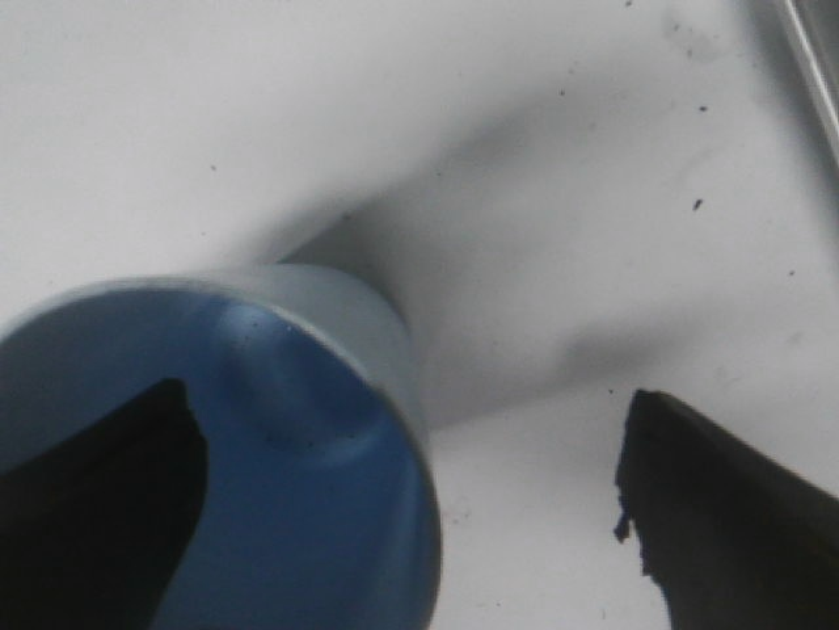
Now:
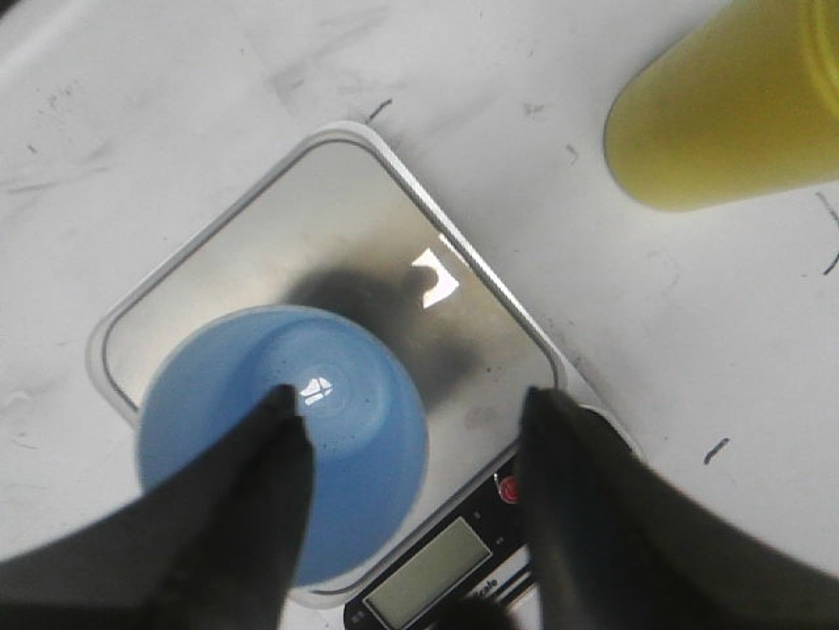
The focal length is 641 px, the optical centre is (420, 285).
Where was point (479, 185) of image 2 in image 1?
out of view
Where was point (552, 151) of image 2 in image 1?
out of view
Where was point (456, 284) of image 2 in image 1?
out of view
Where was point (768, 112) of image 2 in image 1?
out of view
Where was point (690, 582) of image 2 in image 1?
on the gripper
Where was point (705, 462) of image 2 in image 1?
out of view
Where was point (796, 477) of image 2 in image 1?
out of view
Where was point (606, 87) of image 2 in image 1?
out of view
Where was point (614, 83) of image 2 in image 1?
out of view
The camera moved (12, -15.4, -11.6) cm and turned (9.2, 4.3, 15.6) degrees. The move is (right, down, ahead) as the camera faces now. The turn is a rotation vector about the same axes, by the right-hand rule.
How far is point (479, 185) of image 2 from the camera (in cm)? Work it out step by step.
Same point in image 1: out of view, so can't triangulate
Depth: about 27.9 cm
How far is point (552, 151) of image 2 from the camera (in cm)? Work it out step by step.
Same point in image 1: out of view, so can't triangulate
Depth: about 27.9 cm
